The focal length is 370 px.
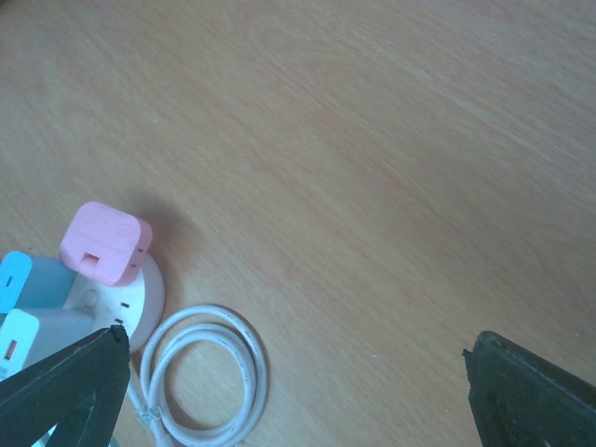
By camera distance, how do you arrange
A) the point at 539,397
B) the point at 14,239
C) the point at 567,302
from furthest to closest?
the point at 14,239, the point at 567,302, the point at 539,397

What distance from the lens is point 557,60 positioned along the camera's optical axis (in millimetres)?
288

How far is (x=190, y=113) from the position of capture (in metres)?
0.348

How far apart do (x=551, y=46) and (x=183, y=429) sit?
1.360 feet

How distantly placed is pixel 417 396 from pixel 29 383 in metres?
0.250

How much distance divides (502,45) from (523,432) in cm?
32.0

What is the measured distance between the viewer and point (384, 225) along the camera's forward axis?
28.5 centimetres

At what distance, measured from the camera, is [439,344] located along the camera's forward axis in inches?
10.13

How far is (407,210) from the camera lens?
0.284 meters

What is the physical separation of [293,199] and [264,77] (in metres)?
0.124

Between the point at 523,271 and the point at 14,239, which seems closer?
the point at 523,271

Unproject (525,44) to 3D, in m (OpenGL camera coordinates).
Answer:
(0.189, 0.145, -0.296)

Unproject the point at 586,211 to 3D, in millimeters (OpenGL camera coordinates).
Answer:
(207, 6, -258)

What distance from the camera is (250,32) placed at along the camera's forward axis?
1.168 feet

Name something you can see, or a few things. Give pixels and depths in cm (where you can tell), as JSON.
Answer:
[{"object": "round hub", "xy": [154, 296], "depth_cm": 29.2}, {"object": "coiled cable", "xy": [253, 373]}]

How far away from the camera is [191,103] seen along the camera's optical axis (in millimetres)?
350

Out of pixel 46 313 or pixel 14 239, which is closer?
pixel 46 313

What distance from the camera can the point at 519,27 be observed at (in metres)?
0.301
